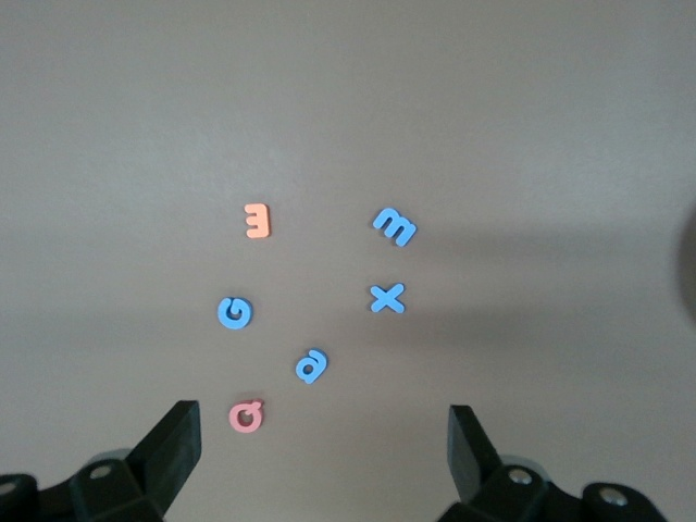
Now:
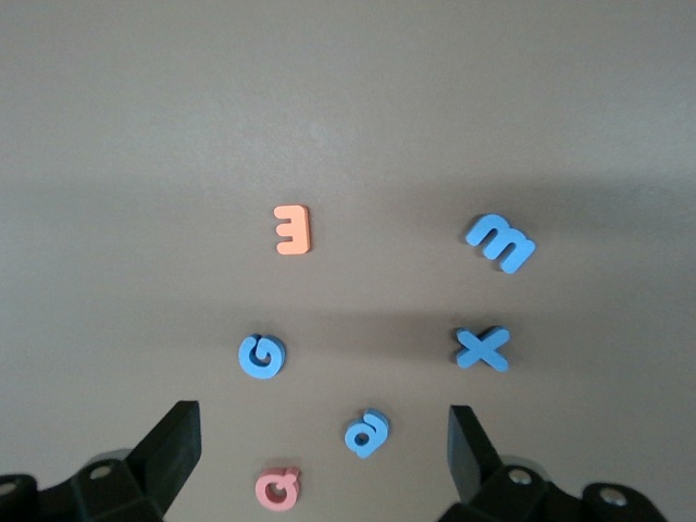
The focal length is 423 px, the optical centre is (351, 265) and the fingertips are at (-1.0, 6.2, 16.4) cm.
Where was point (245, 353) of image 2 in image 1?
[222, 311]
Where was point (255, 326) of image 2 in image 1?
[230, 290]
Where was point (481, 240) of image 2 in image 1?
[382, 225]
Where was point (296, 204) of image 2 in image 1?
[260, 203]
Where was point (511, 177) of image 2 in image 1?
[399, 185]
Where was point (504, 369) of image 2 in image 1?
[401, 311]
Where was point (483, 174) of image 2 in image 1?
[382, 183]
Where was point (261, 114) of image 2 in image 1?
[235, 143]
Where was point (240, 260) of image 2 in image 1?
[220, 243]
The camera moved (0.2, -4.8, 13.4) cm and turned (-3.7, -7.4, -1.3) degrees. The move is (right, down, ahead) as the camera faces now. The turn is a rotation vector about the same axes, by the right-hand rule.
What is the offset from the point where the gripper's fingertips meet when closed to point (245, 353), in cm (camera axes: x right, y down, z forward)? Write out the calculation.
Same point in image 1: (222, 311)
Lens distortion: small
With the camera's turn undone = (222, 311) rotated by (3.7, 7.4, 1.3) degrees = (280, 280)
Disparity in y = 280 - 353 = -73 px
Pixels from centre = 280 - 265 = 15 px
Depth = (focal length · move down - pixels from centre · move ahead) / disparity = (423 · (-4.8) - 15 · 13.4) / (-73) = (-2030.4 - 201) / (-73) = -2231.4 / (-73) = 30.6 cm
Right of the camera = (x - centre x) · depth / focal length = (245 - 351) · 30.6 / 423 = -7.7 cm
Down from the camera = (y - centre y) · depth / focal length = (353 - 265) · 30.6 / 423 = 6.4 cm
Offset = (right, down, depth) - fingertips = (-7.7, 6.4, 30.6) - (-1.0, 6.2, 16.4) = (-6.7, 0.2, 14.2) cm
Between the fingers? no
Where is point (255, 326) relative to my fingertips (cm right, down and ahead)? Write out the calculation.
Same point in image 1: (230, 290)
Lens distortion: small
With the camera's turn undone = (230, 290) rotated by (3.7, 7.4, 1.3) degrees = (287, 260)
Disparity in y = 260 - 326 = -66 px
Pixels from centre = 260 - 265 = -5 px
Depth = (focal length · move down - pixels from centre · move ahead) / disparity = (423 · (-4.8) - (-5) · 13.4) / (-66) = (-2030.4 - (-67)) / (-66) = -1963.4 / (-66) = 29.7 cm
Right of the camera = (x - centre x) · depth / focal length = (255 - 351) · 29.7 / 423 = -6.7 cm
Down from the camera = (y - centre y) · depth / focal length = (326 - 265) · 29.7 / 423 = 4.3 cm
Offset = (right, down, depth) - fingertips = (-6.7, 4.3, 29.7) - (-1.0, 6.2, 16.4) = (-5.7, -1.9, 13.3) cm
Between the fingers? no
